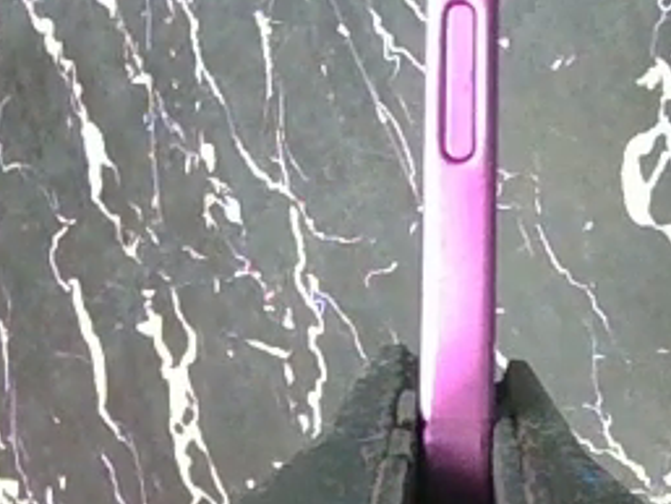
camera-to-pixel column 296, row 97 distance (metres): 0.329
distance between pixel column 479, row 403 and pixel column 296, row 97 (metres): 0.223
depth reading for pixel column 479, row 403 (metres): 0.115
closer one (pixel column 392, row 71, pixel column 53, row 176): pixel column 392, row 71
pixel column 43, row 419 observed depth (metres): 0.436
